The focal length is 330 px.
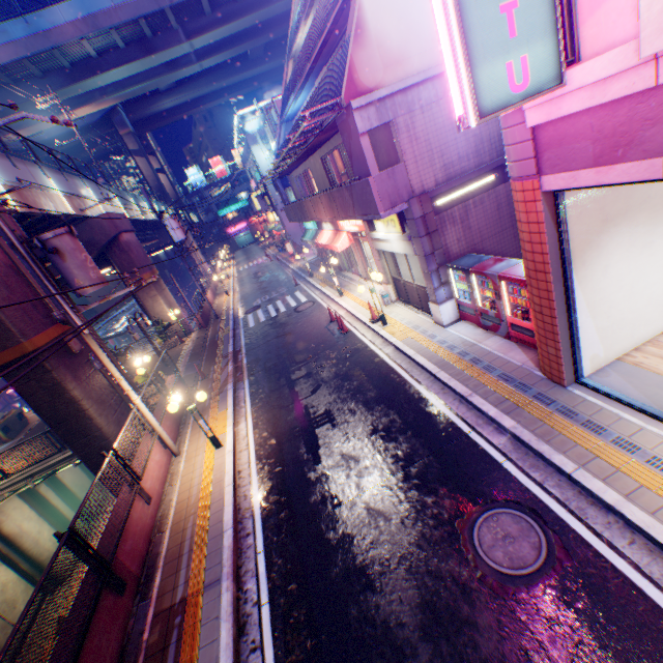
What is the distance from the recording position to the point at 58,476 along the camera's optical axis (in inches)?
729

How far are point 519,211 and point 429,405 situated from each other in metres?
4.97

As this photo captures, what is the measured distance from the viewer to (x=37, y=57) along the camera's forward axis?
29.5 metres

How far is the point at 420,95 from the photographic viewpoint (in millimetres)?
9094

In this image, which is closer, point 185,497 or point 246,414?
point 185,497

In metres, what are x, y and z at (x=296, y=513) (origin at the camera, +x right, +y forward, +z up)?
(-0.77, 7.35, -4.03)

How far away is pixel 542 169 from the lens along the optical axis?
5.43 meters

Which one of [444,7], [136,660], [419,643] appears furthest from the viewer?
[136,660]

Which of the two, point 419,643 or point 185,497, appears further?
point 185,497

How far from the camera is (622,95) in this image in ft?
12.9

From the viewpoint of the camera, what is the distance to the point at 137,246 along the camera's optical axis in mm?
23016

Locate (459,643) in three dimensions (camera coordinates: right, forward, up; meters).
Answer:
(1.73, 4.49, -4.23)

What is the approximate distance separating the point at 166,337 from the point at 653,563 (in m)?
23.9

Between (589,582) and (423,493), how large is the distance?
2.69m

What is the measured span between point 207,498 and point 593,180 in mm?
10223

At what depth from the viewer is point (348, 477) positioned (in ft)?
25.2

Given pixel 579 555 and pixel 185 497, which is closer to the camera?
pixel 579 555

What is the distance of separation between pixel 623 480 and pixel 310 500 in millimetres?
5769

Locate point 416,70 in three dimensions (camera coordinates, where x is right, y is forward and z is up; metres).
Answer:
(2.30, 8.91, 7.00)

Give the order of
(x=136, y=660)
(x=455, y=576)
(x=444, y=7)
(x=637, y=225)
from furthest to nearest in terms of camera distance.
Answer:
(x=637, y=225), (x=136, y=660), (x=455, y=576), (x=444, y=7)

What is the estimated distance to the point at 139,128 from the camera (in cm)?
5384

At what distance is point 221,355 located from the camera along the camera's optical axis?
1781 centimetres

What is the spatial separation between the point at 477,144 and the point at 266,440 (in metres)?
11.0
